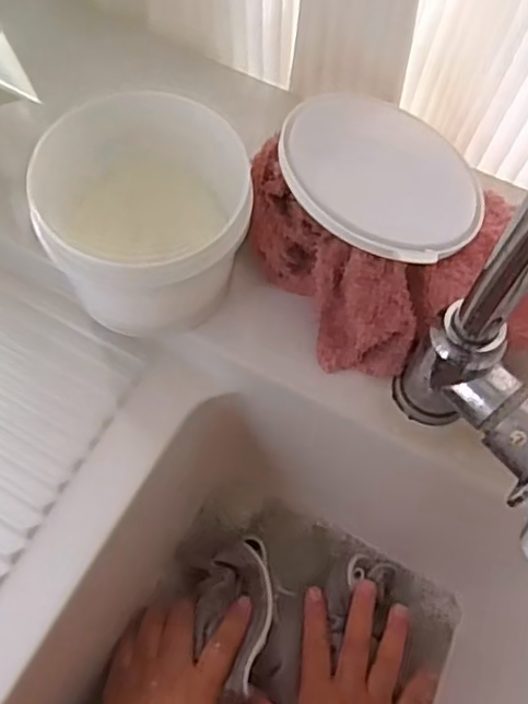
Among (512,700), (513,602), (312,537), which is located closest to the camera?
(512,700)

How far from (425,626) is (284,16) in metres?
0.45

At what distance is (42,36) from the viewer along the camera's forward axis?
53.3cm

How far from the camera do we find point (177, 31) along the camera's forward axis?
20.56 inches

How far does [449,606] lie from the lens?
0.54 meters

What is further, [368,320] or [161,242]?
[161,242]

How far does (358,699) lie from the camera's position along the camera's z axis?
49.7 cm

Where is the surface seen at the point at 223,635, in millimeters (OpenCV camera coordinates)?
(-32, 213, 512)

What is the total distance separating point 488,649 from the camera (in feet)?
1.58

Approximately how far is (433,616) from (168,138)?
0.40 m

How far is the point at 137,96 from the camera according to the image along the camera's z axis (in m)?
0.43

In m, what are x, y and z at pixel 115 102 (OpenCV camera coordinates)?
(-0.092, -0.151, 0.426)

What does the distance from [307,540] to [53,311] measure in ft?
0.88

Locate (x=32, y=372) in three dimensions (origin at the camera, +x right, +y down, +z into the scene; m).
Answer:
(-0.163, 0.015, 0.474)

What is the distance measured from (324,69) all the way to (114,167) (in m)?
0.16

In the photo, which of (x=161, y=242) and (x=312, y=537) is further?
(x=312, y=537)

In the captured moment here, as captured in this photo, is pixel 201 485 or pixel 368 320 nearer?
pixel 368 320

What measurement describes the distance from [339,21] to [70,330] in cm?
26.2

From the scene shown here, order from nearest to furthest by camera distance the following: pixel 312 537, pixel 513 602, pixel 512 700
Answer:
pixel 512 700, pixel 513 602, pixel 312 537

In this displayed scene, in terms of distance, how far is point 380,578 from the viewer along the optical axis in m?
0.55

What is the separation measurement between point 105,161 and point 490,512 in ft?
1.20

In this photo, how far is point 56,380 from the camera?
470 millimetres

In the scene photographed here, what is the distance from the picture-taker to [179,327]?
440 millimetres
